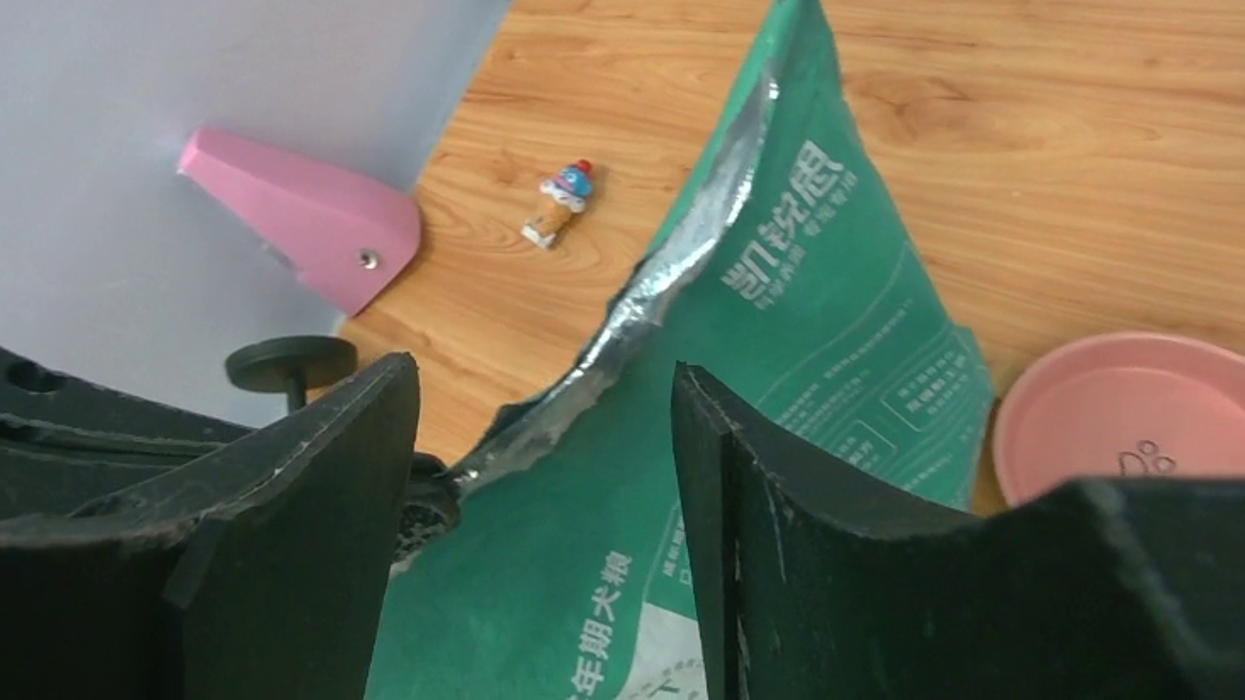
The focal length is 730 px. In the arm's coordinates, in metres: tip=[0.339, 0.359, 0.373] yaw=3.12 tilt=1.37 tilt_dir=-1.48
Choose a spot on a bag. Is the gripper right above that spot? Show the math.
Bag: at (539, 610)
Going straight down, the gripper lands at: (597, 409)
Error right in the picture: about -0.027 m
Error up in the picture: about -0.042 m
Picture right, in the arm's axes = (cos(yaw), sin(yaw)) = (cos(3.12), sin(3.12)) = (-1.000, 0.022)
Picture up, in the arm's axes = (-sin(yaw), cos(yaw)) = (-0.022, -1.000)
Move = error right * picture right + error up * picture up = -0.027 * (-1.000, 0.022) + (-0.042) * (-0.022, -1.000) = (0.028, 0.041) m
Goal = tip + move = (0.339, 0.359) + (0.028, 0.041) = (0.367, 0.400) m
Distance to move = sqrt(0.028^2 + 0.041^2) = 0.050 m
Lined up (within 0.02 m)? 0.050 >= 0.02, so no
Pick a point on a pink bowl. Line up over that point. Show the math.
Pink bowl: at (1145, 403)
Going straight down, the gripper lands at: (597, 409)
Error right in the picture: about 0.164 m
Error up in the picture: about 0.063 m
Picture right, in the arm's axes = (cos(yaw), sin(yaw)) = (cos(3.12), sin(3.12)) = (-1.000, 0.022)
Picture up, in the arm's axes = (-sin(yaw), cos(yaw)) = (-0.022, -1.000)
Move = error right * picture right + error up * picture up = 0.164 * (-1.000, 0.022) + 0.063 * (-0.022, -1.000) = (-0.165, -0.059) m
Goal = tip + move = (0.339, 0.359) + (-0.165, -0.059) = (0.174, 0.300) m
Distance to move = sqrt((-0.165)^2 + (-0.059)^2) = 0.175 m
Lined up to begin with (within 0.02 m)? 0.175 >= 0.02, so no
